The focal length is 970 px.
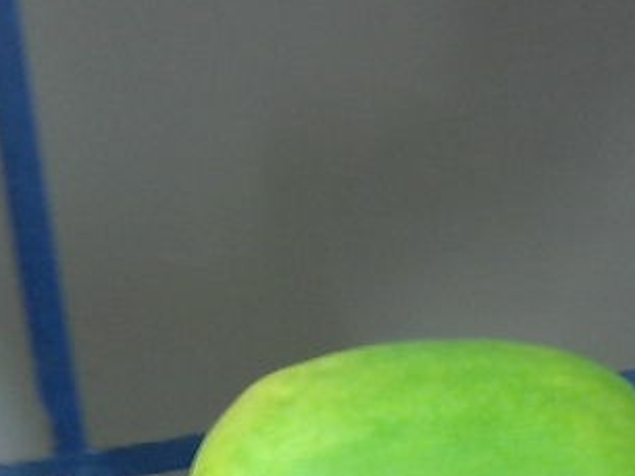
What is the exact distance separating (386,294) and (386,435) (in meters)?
0.114

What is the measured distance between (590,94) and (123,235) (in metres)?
0.127

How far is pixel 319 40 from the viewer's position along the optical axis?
24.5 cm

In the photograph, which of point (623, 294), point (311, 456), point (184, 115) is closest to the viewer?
point (311, 456)

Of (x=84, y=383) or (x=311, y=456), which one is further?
(x=84, y=383)

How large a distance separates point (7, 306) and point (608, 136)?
164 mm

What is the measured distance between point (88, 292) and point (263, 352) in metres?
0.048

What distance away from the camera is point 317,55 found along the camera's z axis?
24.6 cm

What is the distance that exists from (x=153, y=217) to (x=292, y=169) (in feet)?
0.124

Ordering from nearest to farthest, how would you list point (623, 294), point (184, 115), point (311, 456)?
1. point (311, 456)
2. point (184, 115)
3. point (623, 294)

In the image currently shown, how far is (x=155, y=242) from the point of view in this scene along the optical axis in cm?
25.2

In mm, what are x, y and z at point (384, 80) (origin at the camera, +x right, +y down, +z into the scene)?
(17, -40, 249)

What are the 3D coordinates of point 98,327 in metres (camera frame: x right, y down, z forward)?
(-0.057, 0.024, 0.256)

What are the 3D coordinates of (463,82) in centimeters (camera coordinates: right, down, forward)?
(3.8, -4.0, 25.0)

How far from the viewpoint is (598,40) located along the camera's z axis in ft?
0.823

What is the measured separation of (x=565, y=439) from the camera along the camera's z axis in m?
0.146

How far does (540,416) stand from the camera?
0.150m

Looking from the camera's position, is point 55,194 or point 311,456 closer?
point 311,456

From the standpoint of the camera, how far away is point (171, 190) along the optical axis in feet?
0.821

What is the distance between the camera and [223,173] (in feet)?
0.821

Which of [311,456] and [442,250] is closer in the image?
[311,456]

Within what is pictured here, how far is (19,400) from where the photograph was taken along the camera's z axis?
25.8 centimetres

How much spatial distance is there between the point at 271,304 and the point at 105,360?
0.152 feet
